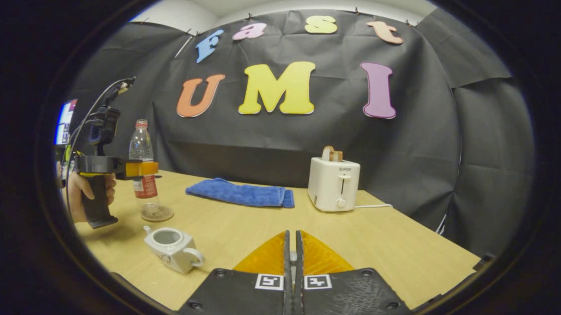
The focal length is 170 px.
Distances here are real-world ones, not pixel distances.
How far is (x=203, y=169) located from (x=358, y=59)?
1.018m

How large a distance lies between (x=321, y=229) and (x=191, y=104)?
962 mm

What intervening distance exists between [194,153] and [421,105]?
118.7 centimetres

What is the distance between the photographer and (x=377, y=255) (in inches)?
7.87

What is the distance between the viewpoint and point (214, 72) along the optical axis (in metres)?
0.805

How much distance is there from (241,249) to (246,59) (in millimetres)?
978

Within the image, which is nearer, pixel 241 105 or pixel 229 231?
pixel 229 231

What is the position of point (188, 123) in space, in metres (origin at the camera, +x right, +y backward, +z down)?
(-0.527, -0.823, -0.229)

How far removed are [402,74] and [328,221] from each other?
32.04 inches

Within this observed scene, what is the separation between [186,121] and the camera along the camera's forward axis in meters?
0.825

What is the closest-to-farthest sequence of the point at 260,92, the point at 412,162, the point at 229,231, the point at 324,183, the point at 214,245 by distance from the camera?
the point at 214,245, the point at 229,231, the point at 324,183, the point at 412,162, the point at 260,92

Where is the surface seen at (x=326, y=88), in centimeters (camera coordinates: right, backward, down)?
(19.5, -65.7, -35.4)

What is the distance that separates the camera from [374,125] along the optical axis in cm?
61.0

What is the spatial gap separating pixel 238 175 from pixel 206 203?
351mm

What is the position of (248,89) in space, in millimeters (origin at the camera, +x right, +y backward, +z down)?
(-164, -763, -391)

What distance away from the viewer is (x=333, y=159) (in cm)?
52.3

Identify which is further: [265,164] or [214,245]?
[265,164]

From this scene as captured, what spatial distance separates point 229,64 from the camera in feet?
2.605

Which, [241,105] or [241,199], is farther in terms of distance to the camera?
[241,105]

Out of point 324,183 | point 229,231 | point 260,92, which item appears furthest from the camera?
point 260,92

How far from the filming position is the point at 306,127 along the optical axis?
0.689 meters

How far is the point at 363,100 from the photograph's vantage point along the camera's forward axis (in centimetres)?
60.9

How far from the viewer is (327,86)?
0.655 m
